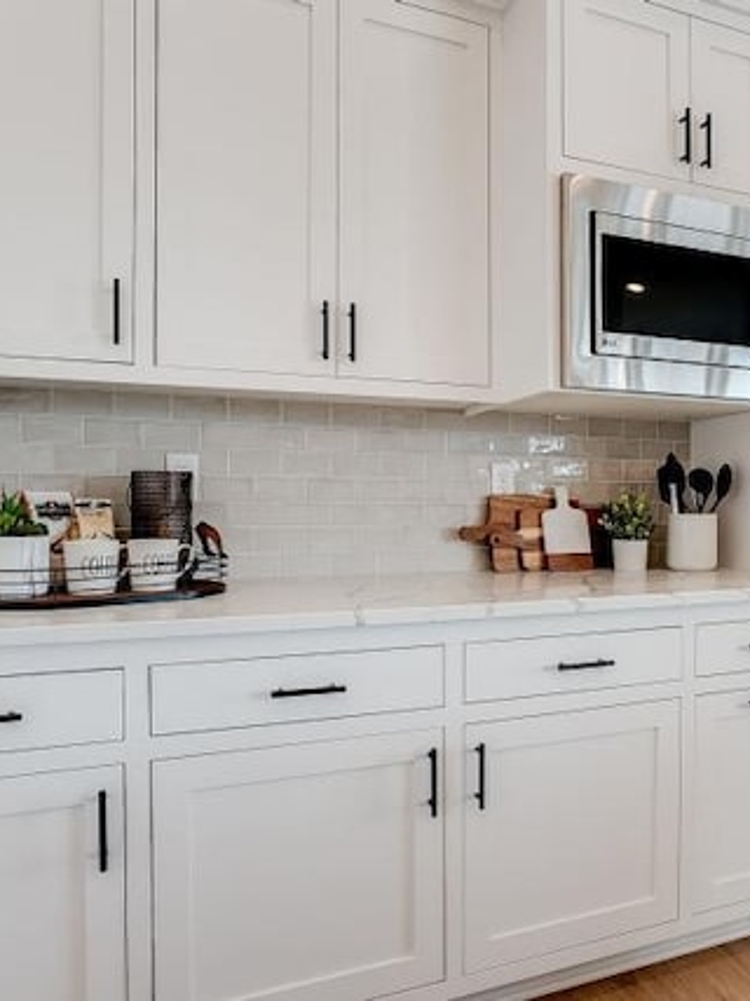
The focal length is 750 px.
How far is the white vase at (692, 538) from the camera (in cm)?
229.1
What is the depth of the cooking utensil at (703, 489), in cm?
237.3
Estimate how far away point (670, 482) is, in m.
2.400
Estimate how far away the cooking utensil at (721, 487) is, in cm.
234.3
